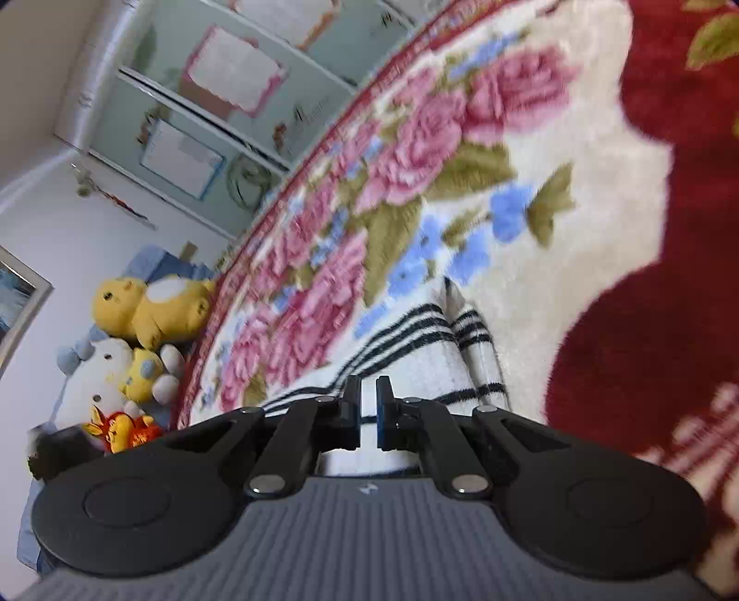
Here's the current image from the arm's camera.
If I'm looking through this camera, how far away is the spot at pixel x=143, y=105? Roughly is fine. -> 178 centimeters.
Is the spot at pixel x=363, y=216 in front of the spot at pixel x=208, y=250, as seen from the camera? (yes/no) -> Yes.
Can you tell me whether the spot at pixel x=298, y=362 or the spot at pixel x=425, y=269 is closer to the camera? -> The spot at pixel x=425, y=269.
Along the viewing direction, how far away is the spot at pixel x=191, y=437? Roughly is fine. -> 7 centimeters.
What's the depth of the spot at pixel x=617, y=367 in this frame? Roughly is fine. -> 12 centimeters.
